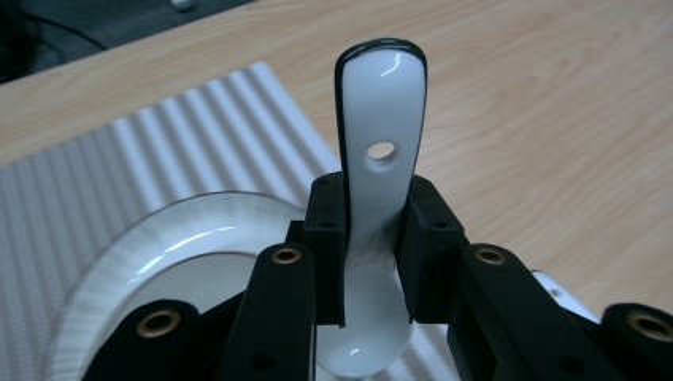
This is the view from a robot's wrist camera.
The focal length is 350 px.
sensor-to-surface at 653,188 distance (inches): 11.3
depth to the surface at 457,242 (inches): 3.1
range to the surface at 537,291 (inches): 2.5
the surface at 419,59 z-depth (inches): 2.9
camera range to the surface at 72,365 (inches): 7.7
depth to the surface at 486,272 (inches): 2.7
